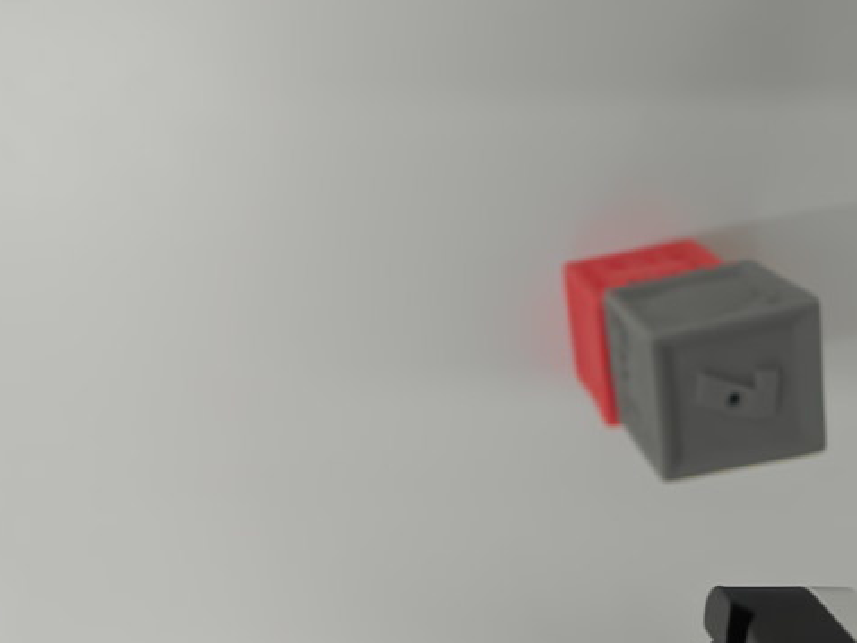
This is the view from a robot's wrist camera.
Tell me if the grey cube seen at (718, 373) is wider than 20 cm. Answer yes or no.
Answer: no
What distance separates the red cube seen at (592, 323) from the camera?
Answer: 36.0 cm
